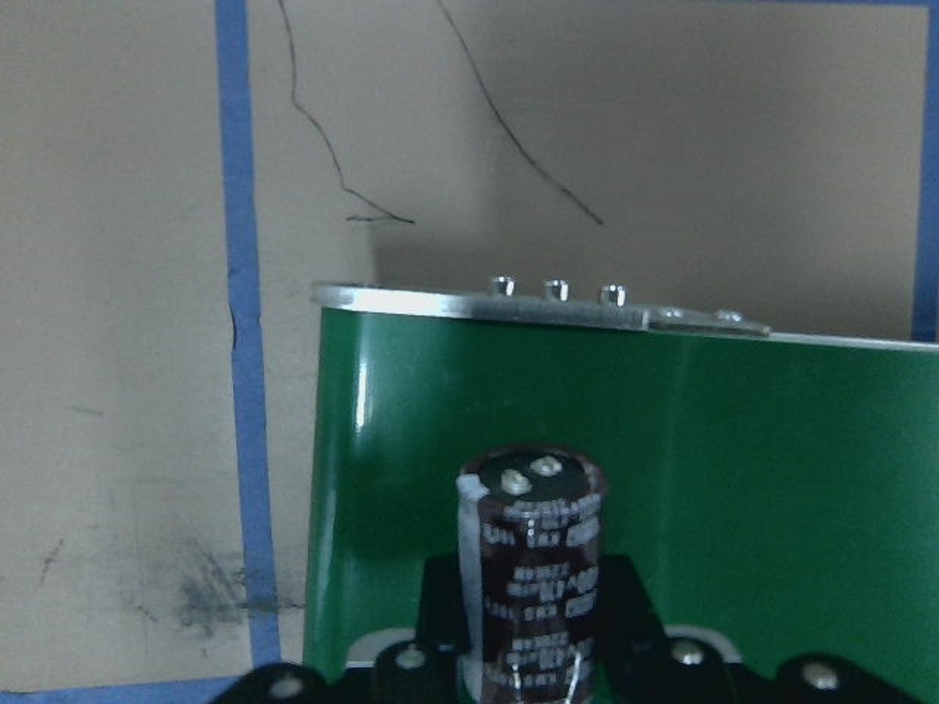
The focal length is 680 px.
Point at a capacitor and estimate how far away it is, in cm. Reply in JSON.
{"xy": [530, 565], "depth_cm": 12.9}
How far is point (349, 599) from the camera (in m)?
0.173
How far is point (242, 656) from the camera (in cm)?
24.3
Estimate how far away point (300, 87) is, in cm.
22.4
